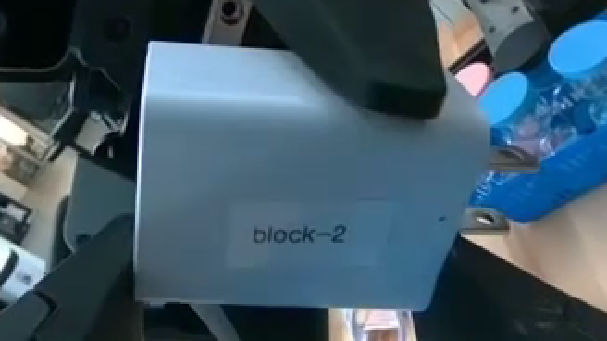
the white charger width, estimated (centimetres) = 4
depth to the white charger (centimetres) = 8
